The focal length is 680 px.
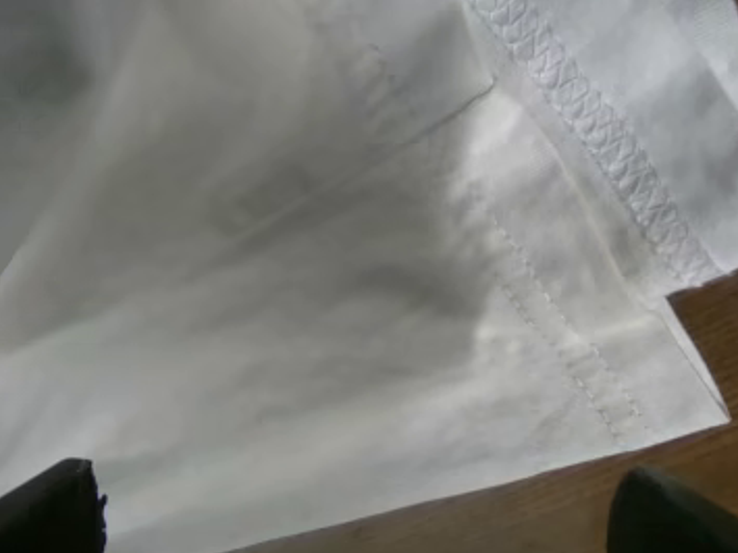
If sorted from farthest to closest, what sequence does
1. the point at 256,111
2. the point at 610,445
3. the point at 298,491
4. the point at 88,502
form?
the point at 298,491 → the point at 610,445 → the point at 256,111 → the point at 88,502

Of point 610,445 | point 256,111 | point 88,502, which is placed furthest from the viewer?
point 610,445

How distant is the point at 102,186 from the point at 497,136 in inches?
3.02

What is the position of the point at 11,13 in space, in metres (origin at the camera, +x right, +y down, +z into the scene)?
(-0.062, -0.046, 0.113)

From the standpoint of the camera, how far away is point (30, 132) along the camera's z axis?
127mm

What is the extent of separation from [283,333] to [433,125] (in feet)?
0.189

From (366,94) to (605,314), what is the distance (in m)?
0.060

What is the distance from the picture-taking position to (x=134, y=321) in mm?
151

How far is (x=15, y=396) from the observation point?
17.6cm

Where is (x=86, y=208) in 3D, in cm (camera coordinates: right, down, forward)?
(-5.8, -1.4, 13.5)

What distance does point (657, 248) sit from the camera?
0.115 metres

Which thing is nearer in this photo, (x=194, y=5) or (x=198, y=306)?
(x=194, y=5)

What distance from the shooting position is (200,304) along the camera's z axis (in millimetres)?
144

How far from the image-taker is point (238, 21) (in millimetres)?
107

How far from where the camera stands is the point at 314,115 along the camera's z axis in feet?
0.373

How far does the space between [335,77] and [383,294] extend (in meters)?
0.044

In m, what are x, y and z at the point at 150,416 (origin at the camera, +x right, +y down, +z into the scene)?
(-0.055, 0.035, 0.170)

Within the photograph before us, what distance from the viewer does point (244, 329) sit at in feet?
0.479

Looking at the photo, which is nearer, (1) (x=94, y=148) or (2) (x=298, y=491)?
(1) (x=94, y=148)

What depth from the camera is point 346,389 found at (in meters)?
0.150

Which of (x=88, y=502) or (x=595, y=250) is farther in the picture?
(x=595, y=250)

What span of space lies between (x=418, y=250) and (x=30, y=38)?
7.9 centimetres

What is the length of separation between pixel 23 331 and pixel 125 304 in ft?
0.107
